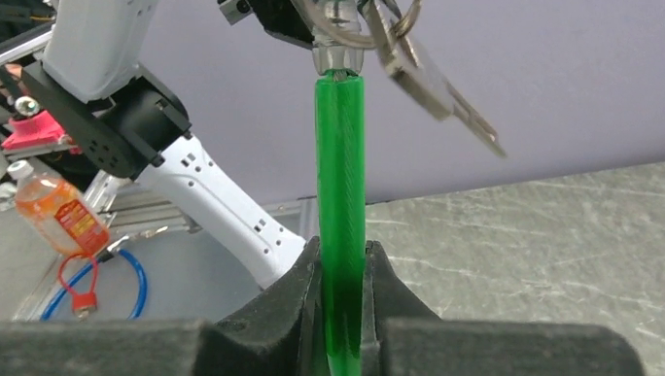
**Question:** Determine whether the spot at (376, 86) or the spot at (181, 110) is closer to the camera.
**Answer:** The spot at (181, 110)

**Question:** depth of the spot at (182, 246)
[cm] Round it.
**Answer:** 80 cm

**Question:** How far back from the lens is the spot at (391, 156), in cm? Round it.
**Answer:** 77 cm

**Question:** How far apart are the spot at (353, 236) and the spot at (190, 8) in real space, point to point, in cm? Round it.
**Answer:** 60 cm

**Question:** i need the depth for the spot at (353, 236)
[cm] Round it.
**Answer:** 11 cm

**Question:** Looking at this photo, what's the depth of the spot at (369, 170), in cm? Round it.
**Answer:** 79 cm

